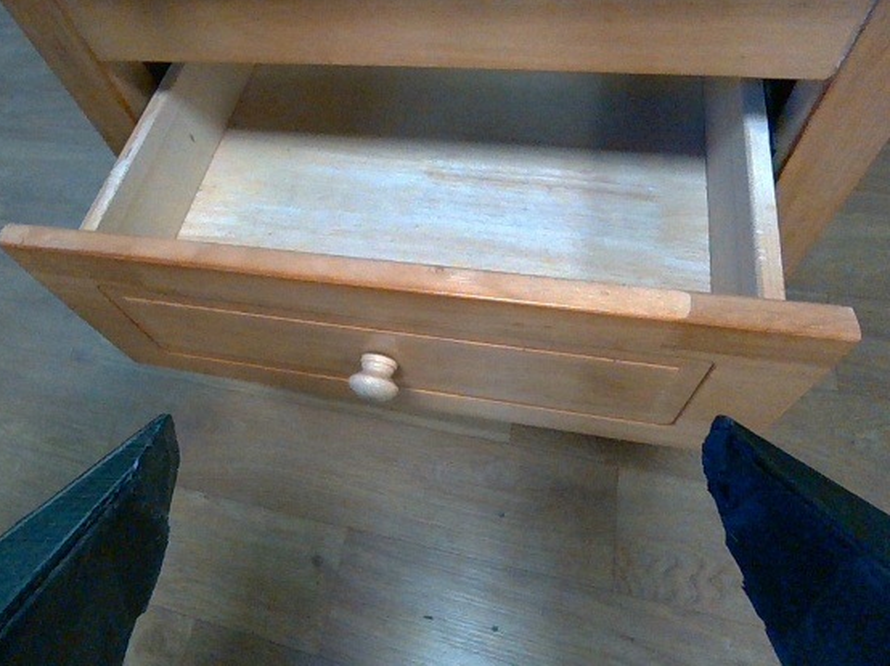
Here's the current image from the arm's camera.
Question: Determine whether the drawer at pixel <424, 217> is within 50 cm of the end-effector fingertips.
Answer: Yes

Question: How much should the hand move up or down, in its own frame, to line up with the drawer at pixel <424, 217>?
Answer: 9.2 cm down

